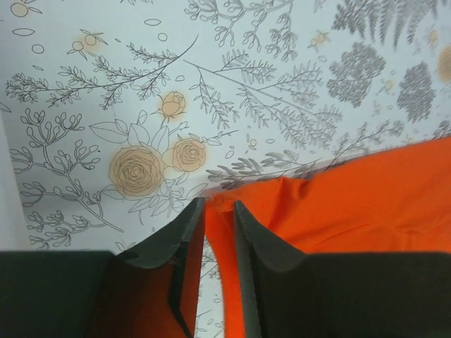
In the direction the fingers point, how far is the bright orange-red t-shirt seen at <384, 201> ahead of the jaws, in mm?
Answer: ~81 mm
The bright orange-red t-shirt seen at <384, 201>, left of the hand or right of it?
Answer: Right
